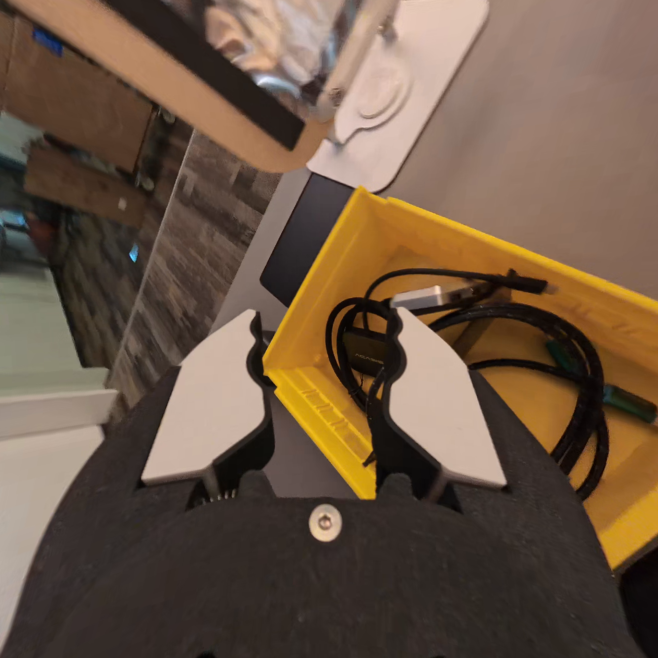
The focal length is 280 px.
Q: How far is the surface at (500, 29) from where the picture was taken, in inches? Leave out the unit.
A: 11.3
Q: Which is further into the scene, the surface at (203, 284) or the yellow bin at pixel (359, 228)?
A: surface at (203, 284)
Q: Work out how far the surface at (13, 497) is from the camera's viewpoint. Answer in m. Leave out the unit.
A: 1.985
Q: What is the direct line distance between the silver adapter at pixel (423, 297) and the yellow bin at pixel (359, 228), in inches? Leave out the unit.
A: 4.9
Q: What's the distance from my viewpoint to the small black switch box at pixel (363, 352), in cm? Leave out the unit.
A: 29.9
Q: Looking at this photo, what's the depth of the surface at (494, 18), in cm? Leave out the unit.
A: 29.2
